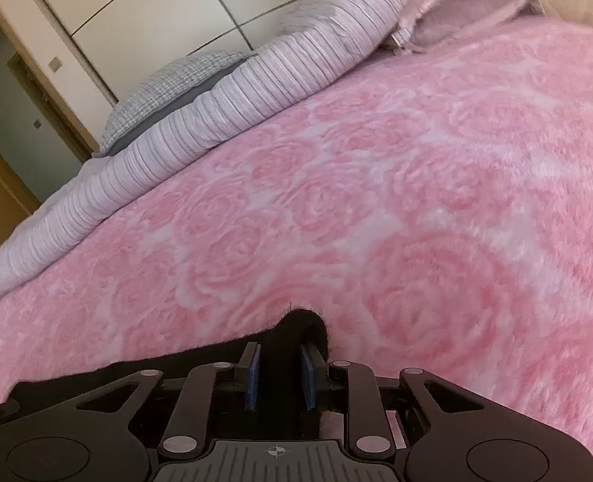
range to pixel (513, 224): 7 in
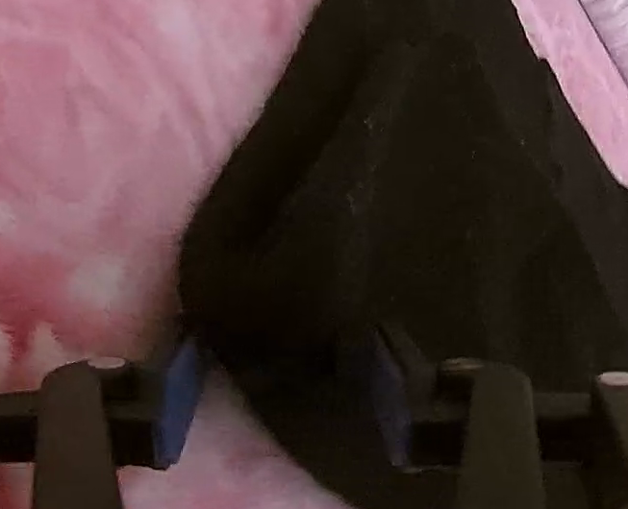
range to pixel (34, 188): 6 in
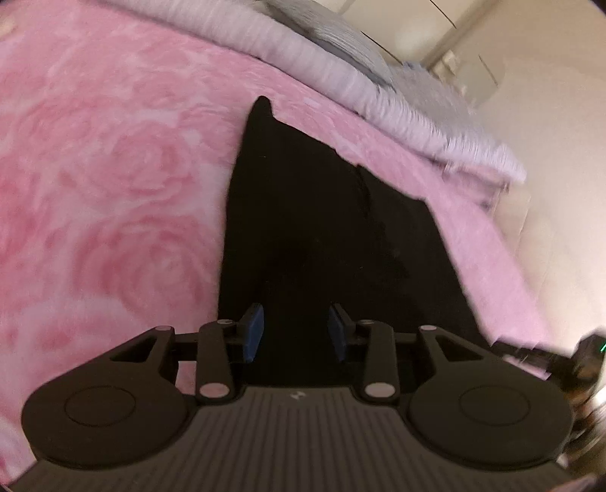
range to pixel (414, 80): 44 in
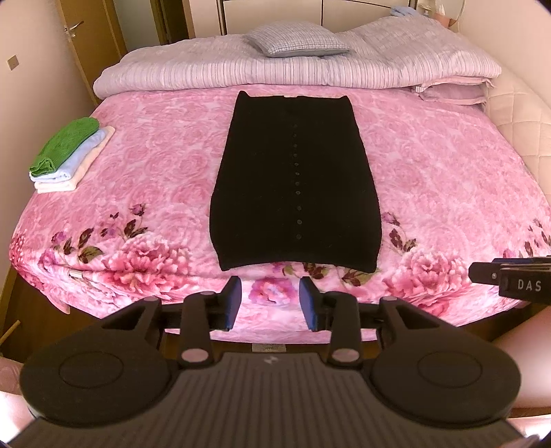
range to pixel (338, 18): 69 in
